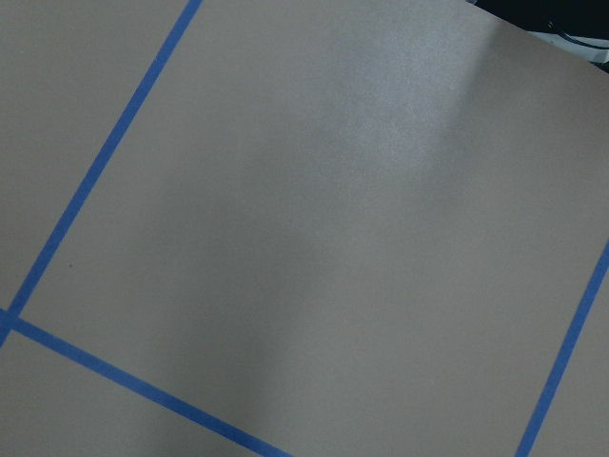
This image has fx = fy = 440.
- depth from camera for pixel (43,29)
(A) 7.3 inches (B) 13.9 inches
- B
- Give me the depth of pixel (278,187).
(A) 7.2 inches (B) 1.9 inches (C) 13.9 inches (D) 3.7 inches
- C
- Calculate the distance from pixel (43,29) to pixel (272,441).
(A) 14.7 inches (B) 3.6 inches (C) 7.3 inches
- A
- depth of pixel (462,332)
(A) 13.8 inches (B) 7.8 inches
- A
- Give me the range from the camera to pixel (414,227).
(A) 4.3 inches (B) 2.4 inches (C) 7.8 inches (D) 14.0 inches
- D
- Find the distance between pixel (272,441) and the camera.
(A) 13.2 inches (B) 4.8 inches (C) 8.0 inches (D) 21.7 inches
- A
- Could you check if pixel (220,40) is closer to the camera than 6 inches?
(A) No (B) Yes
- A
